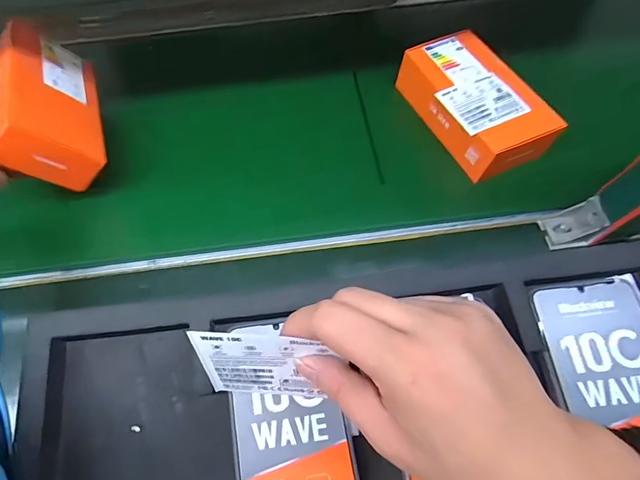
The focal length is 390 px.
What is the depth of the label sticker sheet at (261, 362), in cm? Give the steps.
Endpoints: (191, 345), (336, 355)
Physical size ≈ 8.3 cm
Size in pixels = sqrt((336 - 191)^2 + (355 - 345)^2) = 145 px
Distance = focal length * physical size / size in pixels = 390 * 8.3 / 145 = 22.3 cm
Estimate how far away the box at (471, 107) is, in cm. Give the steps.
Endpoints: (430, 41), (527, 162)
Physical size ≈ 19.7 cm
Size in pixels = sqrt((527 - 430)^2 + (162 - 41)^2) = 155 px
Distance = focal length * physical size / size in pixels = 390 * 19.7 / 155 = 49.6 cm
